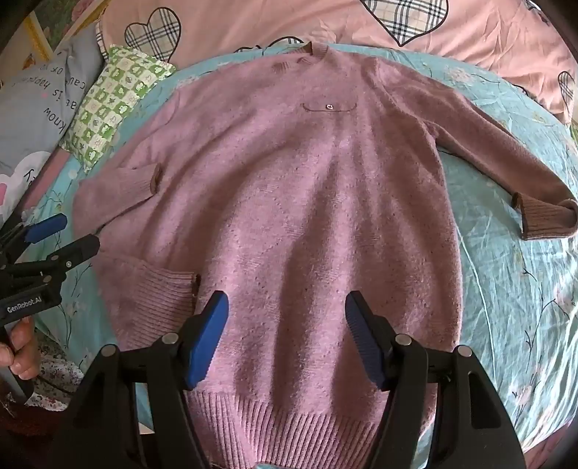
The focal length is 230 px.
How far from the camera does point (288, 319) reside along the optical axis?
16.1 cm

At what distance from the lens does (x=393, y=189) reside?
203mm

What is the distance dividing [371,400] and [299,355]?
65 millimetres

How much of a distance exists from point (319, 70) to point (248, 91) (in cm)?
11.8

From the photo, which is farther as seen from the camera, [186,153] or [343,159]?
[186,153]

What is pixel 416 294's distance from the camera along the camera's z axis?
0.500ft

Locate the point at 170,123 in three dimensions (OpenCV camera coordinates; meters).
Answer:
(-0.201, -0.191, 0.317)

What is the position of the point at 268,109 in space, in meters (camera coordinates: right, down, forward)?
(-0.027, -0.170, 0.275)

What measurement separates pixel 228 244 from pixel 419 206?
0.176m

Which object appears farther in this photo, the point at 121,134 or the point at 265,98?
the point at 121,134

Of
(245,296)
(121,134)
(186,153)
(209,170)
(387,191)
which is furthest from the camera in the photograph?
(121,134)

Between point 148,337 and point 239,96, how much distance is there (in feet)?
1.104

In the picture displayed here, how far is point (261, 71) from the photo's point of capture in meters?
0.318

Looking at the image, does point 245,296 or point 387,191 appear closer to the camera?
point 245,296

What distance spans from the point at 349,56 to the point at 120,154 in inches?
18.37

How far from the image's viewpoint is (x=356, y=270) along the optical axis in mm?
175

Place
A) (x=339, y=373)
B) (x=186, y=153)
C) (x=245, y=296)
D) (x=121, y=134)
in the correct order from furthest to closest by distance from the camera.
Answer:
(x=121, y=134), (x=186, y=153), (x=245, y=296), (x=339, y=373)

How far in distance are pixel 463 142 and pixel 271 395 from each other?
33.7 cm

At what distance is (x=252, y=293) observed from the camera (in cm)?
17.2

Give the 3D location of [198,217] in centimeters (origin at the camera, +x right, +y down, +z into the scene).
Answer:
(-9.2, -1.8, 22.1)

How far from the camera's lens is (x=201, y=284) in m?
0.165

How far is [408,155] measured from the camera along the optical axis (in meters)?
0.215

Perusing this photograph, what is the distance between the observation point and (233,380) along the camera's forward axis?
0.147 metres
